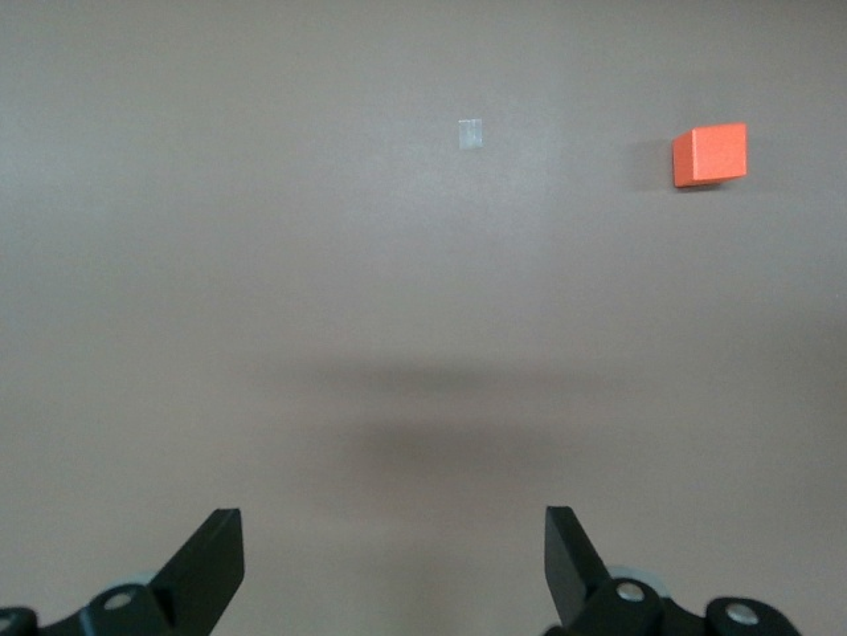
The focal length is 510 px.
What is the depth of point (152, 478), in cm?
62.5
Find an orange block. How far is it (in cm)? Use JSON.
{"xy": [710, 155], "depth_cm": 48.7}
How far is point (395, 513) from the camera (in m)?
0.61
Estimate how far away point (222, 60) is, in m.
0.55
